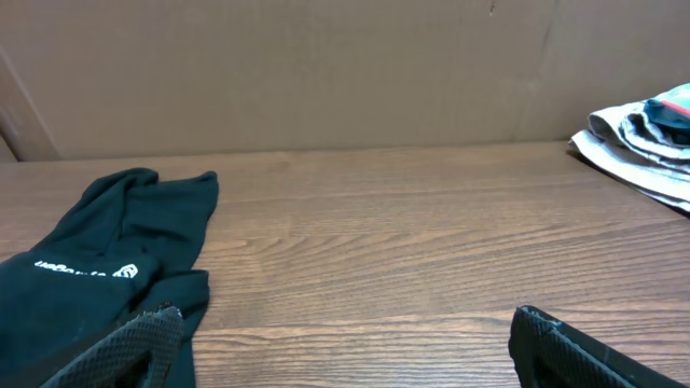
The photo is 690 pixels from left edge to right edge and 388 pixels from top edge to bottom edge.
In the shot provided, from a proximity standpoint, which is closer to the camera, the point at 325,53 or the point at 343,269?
the point at 343,269

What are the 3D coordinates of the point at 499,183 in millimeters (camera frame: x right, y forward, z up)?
(221, 505, 16)

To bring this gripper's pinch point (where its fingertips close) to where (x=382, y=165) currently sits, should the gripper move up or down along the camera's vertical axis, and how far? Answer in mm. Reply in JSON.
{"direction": "up", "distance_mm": 81}

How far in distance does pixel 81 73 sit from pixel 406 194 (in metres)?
0.520

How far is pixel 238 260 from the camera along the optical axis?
0.370 metres

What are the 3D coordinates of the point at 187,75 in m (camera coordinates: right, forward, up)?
(-0.244, 0.534, 0.183)

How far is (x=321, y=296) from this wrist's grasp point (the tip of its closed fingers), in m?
0.238

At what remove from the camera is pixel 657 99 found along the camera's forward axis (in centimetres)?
48.4

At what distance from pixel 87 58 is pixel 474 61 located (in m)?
0.585

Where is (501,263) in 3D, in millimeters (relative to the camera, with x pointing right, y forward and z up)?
(159, 358, -70)

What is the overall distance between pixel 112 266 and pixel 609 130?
0.668m

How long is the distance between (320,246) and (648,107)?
1.645 feet

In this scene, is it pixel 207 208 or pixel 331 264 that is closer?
pixel 331 264

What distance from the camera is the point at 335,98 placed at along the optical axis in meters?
0.566

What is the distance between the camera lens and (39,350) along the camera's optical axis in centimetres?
22.3

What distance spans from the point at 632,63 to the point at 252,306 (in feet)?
2.253

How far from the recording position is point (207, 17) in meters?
0.488

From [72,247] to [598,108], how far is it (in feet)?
2.603

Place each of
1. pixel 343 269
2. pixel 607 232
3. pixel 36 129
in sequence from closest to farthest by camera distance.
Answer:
pixel 343 269 < pixel 607 232 < pixel 36 129

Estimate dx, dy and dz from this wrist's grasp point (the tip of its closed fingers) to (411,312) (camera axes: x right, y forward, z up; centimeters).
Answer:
(5.8, 21.2, -6.9)

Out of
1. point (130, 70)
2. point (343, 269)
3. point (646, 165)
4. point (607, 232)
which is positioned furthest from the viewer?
point (130, 70)

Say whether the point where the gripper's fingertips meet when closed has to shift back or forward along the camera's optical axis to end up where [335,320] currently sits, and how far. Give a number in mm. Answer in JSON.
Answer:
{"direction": "forward", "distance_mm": 205}

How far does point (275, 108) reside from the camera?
0.571 m

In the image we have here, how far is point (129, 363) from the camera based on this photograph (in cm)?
7.5

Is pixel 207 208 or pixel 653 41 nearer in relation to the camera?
pixel 207 208

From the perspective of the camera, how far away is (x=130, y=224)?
38.3cm

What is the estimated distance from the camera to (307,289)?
33.2 centimetres
